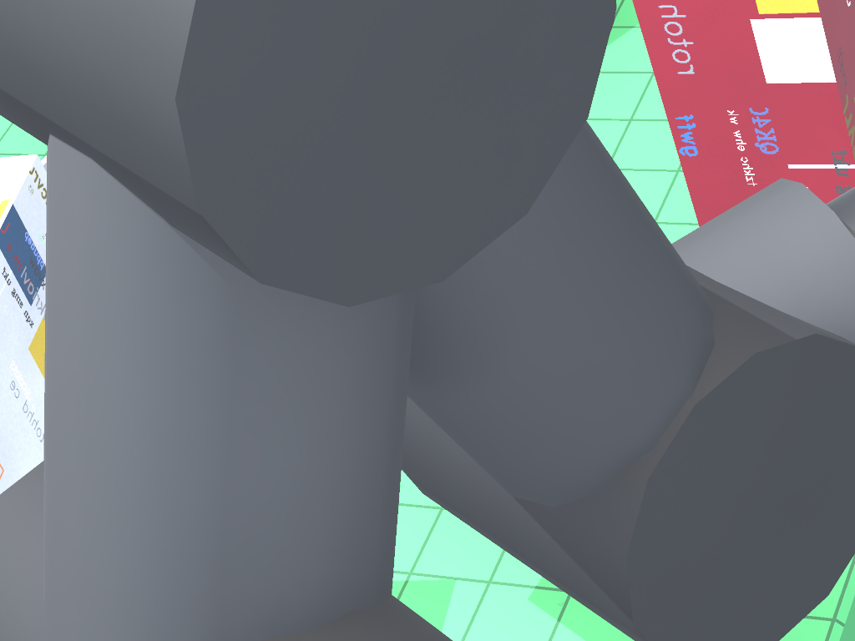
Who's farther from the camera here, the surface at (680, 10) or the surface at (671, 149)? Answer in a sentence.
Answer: Of the surface at (680, 10) and the surface at (671, 149), the more remote from the camera is the surface at (671, 149).
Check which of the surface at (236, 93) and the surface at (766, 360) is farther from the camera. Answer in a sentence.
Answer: Of the surface at (236, 93) and the surface at (766, 360), the more distant from the viewpoint is the surface at (766, 360).
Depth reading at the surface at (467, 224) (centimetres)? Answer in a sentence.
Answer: By my estimate, the surface at (467, 224) is 45.5 cm from the camera.
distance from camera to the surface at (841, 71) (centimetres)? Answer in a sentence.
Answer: The surface at (841, 71) appears at a camera distance of 72.8 cm.
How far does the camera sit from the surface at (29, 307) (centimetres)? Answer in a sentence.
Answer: The scene depth at the surface at (29, 307) is 63.6 cm.
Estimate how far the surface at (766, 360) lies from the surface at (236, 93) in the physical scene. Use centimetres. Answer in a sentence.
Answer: The surface at (236, 93) and the surface at (766, 360) are 24.2 cm apart.
